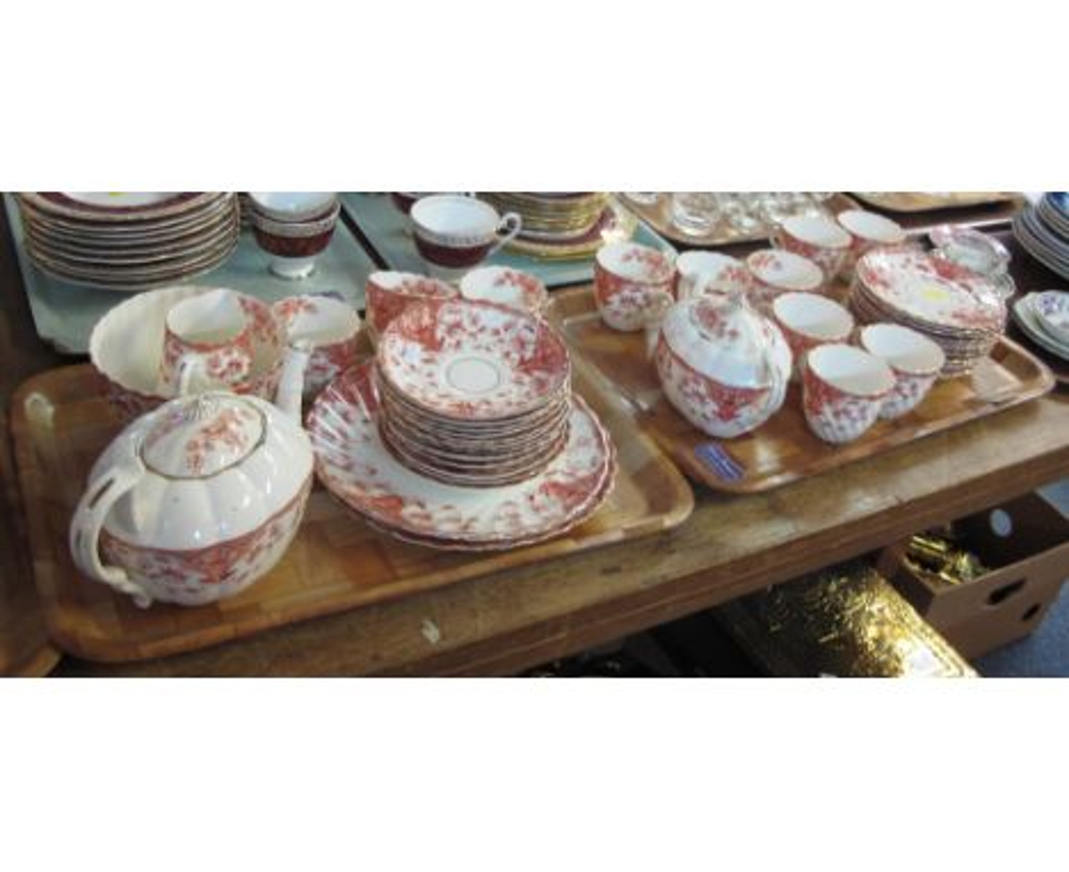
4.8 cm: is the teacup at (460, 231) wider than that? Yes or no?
yes
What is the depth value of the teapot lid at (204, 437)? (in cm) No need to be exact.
Approximately 111 cm.
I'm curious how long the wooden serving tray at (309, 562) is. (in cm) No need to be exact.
50 cm end to end.
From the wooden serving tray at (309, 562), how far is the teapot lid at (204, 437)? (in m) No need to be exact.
Just about 0.14 m.
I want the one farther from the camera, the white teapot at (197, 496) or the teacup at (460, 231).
The teacup sits farther back.
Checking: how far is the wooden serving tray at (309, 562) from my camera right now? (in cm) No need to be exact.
Approximately 119 cm.
